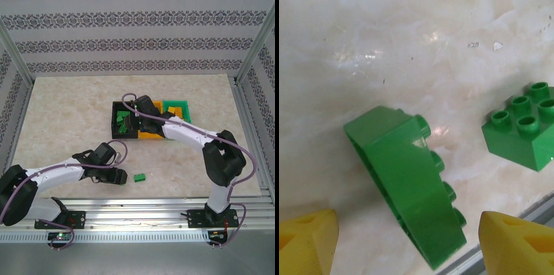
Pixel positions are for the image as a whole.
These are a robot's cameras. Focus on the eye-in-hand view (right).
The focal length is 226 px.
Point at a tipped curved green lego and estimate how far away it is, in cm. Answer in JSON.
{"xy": [399, 166], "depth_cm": 7.2}
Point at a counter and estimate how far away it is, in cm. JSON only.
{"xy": [313, 86], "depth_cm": 8.4}
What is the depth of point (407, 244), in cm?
12.3
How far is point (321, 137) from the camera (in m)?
0.089
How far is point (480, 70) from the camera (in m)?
0.116
